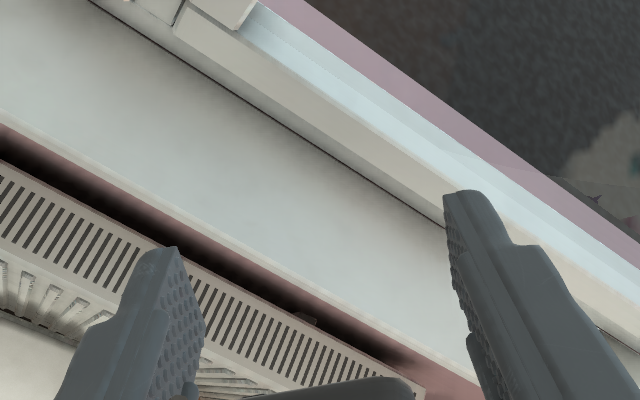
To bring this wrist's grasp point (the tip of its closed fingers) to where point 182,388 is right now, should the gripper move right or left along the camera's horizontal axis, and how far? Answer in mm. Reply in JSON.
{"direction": "left", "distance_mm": 32}

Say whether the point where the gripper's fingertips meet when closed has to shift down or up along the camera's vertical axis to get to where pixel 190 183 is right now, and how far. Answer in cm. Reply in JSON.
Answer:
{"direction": "up", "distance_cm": 3.3}

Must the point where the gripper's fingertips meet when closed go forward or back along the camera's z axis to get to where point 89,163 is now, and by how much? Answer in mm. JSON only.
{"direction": "forward", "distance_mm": 377}

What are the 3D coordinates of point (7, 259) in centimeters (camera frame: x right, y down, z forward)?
(-34.4, 6.5, 64.8)

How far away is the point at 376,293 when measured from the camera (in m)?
0.64

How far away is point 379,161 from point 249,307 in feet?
0.89

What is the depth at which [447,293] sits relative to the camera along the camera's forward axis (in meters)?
0.68

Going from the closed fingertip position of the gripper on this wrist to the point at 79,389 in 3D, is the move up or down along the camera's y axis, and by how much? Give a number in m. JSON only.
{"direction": "down", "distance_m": 0.018}

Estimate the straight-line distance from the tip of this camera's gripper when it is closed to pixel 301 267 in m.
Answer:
0.45

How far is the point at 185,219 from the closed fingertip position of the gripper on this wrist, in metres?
0.43

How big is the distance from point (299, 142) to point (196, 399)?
1.685 feet

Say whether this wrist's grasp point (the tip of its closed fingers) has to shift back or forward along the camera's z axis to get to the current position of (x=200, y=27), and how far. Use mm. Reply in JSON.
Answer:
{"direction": "forward", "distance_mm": 372}

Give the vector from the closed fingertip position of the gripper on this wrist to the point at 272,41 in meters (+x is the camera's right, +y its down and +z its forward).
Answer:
(-0.043, -0.162, 0.381)

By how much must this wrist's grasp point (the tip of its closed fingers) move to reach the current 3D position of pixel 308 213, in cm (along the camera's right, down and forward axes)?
(-1.2, -0.3, 46.5)

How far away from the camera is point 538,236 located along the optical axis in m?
0.63

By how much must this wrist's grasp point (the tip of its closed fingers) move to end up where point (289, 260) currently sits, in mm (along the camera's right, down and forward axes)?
(-30, 44, 441)

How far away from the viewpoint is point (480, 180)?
2.017 feet

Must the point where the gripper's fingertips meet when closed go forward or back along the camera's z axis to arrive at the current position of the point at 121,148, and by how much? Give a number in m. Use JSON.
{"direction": "forward", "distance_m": 0.390}

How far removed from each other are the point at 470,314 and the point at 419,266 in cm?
54.5

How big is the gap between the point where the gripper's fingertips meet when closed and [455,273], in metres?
0.04
